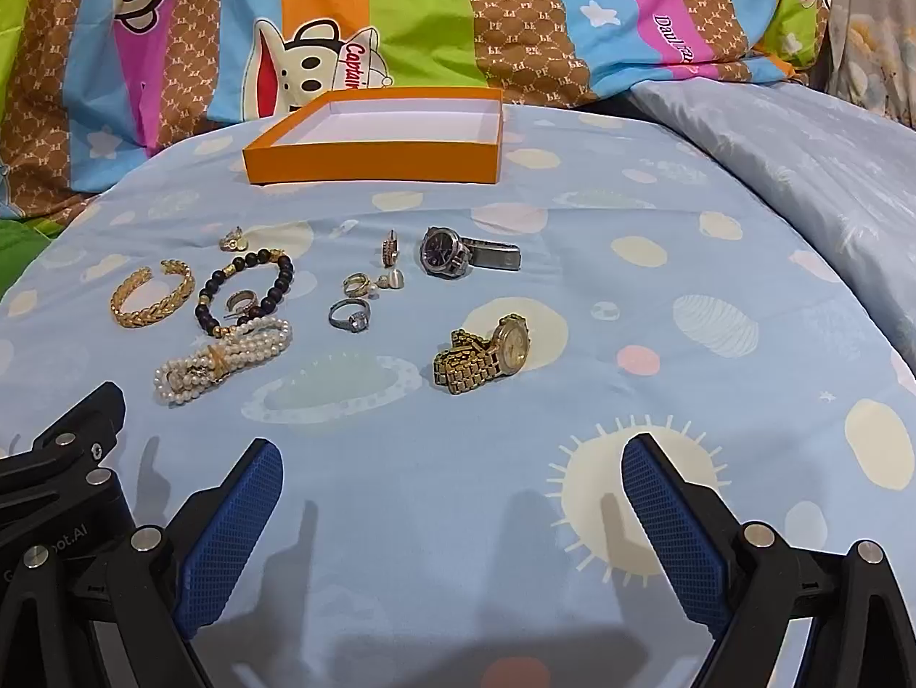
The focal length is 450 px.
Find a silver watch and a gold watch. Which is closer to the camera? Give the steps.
Silver watch: at (466, 255), depth ≈ 23.0 cm
Gold watch: at (484, 354), depth ≈ 17.8 cm
Comparison: 17.8 < 23.0
Answer: gold watch
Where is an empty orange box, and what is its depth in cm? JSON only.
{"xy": [371, 160], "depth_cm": 32.0}
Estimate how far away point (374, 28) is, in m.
0.537
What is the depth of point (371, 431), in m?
0.164
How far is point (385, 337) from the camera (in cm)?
20.2
